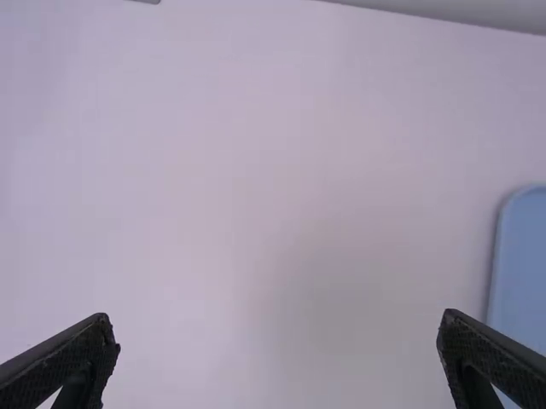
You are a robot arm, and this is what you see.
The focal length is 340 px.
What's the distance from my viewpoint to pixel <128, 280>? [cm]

~26.6cm

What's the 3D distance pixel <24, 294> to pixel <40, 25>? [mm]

~250mm

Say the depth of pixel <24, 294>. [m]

~0.268m

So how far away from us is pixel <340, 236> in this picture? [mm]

~265mm

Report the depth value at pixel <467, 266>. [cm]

~25.6cm

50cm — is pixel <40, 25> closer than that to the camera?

yes

